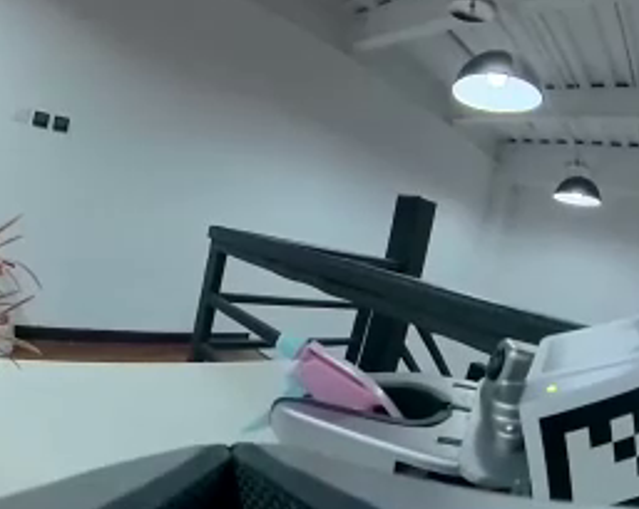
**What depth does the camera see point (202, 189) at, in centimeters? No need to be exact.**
about 245 cm

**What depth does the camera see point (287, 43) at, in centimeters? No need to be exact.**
about 269 cm

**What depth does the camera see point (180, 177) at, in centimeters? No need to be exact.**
about 232 cm

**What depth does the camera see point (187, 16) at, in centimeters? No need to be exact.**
about 213 cm

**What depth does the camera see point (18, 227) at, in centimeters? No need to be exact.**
about 168 cm

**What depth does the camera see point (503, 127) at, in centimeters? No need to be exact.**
about 469 cm

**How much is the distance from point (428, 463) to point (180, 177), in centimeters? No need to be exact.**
about 244 cm

